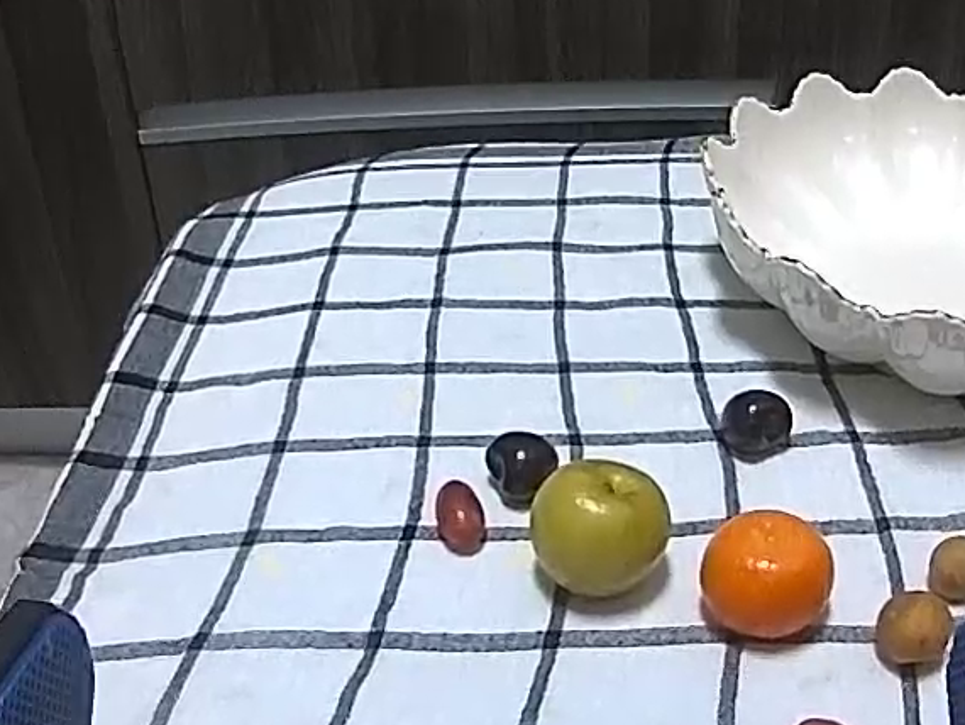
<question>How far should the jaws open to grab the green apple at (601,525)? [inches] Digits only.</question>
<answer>1.9</answer>
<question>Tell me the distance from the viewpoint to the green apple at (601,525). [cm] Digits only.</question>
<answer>33.9</answer>
